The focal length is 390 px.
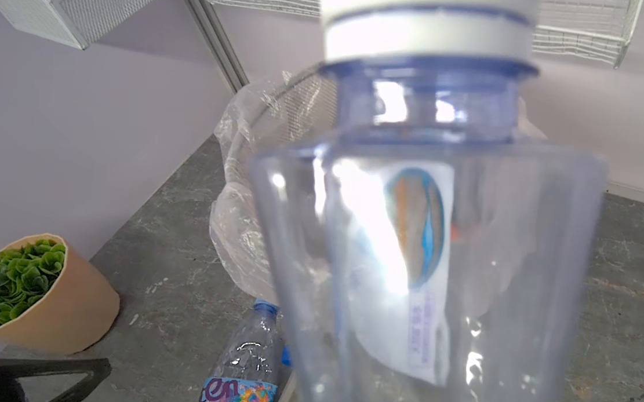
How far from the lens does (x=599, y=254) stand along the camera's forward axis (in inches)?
19.16

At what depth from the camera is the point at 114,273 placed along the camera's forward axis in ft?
2.451

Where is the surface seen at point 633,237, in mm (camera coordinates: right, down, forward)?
(453, 47, 484)

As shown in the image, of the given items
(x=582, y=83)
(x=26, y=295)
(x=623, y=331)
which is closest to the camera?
(x=623, y=331)

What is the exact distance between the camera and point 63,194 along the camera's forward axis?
0.767 metres

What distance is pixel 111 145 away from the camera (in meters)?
0.810

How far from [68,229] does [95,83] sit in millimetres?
236

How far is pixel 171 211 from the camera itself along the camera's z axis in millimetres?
804

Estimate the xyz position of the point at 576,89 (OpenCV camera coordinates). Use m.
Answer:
(0.364, -0.153, 0.509)

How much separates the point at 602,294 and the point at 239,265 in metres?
0.462

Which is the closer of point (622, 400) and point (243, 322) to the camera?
point (622, 400)

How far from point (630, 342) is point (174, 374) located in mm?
616

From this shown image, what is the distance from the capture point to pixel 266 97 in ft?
1.358

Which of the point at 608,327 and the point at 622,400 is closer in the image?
the point at 622,400

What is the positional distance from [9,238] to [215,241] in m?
0.525

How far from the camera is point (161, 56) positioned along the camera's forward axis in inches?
33.59

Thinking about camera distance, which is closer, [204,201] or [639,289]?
[639,289]

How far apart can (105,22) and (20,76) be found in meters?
0.186

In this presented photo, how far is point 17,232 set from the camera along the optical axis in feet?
2.396

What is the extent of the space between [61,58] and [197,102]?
0.238 metres

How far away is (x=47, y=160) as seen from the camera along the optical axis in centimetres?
74.2

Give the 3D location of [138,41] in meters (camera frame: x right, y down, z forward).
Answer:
(-0.309, -0.260, 0.816)

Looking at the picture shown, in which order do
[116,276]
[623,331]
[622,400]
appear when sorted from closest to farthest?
1. [622,400]
2. [623,331]
3. [116,276]
